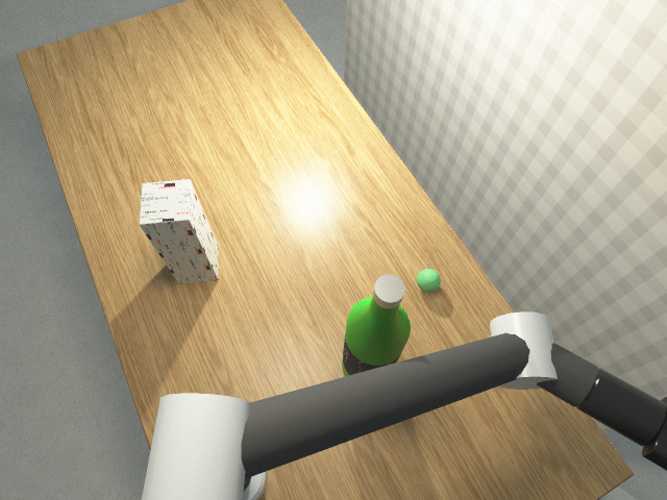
<question>The bottle located at (376, 328) vs the box located at (179, 230), which is nearer the lens?</question>
<answer>the bottle</answer>
<question>The ball located at (428, 280) vs the surface at (262, 401), which is nearer the lens?</question>
<answer>the surface at (262, 401)</answer>
<question>The surface at (462, 380) vs the surface at (101, 465), which is nearer the lens?</question>
<answer>the surface at (462, 380)</answer>
<question>The surface at (391, 351) vs the surface at (38, 320), which is nearer the lens?</question>
<answer>the surface at (391, 351)</answer>
<question>how far apart the box located at (179, 230) and the bottle located at (376, 328)
Report lengths in cm.</question>
<answer>30.2 centimeters</answer>
<question>Tell me the distance from the camera to the surface at (438, 281). Report lengths in cm.</question>
<answer>77.1 centimeters</answer>
<question>So how far is the surface at (101, 465) from the ball located at (428, 280)? Report lengths in cm.</question>
<answer>106.8 centimeters</answer>
